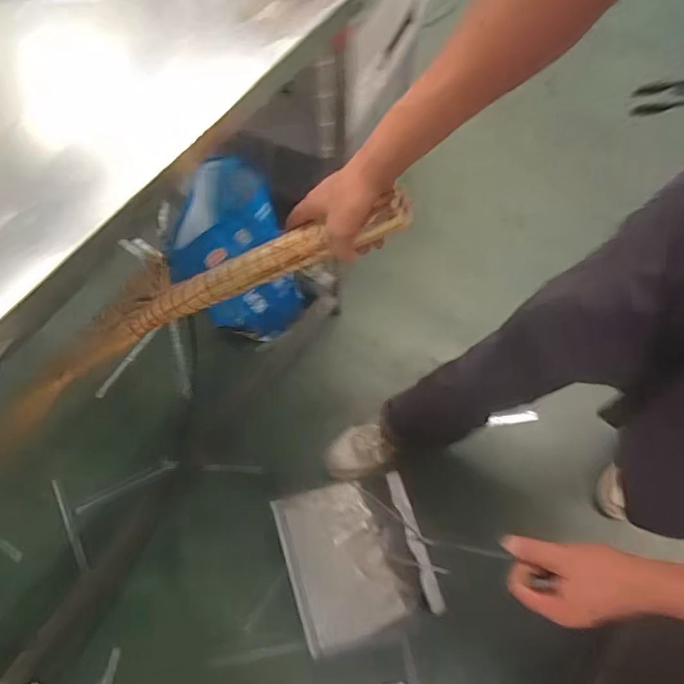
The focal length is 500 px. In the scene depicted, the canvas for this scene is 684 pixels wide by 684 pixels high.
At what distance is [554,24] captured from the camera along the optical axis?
14.61 inches

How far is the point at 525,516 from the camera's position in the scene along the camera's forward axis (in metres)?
1.08

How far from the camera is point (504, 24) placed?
370 millimetres

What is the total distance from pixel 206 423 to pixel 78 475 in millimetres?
283

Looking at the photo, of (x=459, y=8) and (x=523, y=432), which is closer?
(x=523, y=432)

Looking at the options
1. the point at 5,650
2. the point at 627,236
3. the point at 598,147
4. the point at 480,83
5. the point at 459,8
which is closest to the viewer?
the point at 480,83

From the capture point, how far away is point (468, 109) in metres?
0.42

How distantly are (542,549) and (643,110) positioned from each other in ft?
1.49

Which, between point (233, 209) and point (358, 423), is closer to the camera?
point (233, 209)

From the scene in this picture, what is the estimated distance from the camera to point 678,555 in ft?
3.19

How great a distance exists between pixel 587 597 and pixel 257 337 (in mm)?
902

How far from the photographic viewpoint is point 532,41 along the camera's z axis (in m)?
0.38

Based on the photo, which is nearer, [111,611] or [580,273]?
[580,273]

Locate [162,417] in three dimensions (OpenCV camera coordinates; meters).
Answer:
(-0.391, 0.164, 1.098)

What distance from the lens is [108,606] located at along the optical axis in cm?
103.0

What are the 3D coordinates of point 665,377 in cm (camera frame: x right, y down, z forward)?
(33.9, 3.7, 52.9)

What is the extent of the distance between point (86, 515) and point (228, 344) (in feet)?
1.55

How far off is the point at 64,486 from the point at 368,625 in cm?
69.3

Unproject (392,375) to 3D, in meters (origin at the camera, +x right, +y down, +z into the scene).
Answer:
(0.117, 0.077, 1.171)

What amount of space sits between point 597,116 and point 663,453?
3.132 feet

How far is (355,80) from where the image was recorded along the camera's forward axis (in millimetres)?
944

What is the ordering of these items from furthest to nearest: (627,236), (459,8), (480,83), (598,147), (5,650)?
(459,8) → (598,147) → (5,650) → (627,236) → (480,83)

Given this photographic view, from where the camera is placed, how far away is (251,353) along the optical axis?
120.5 cm
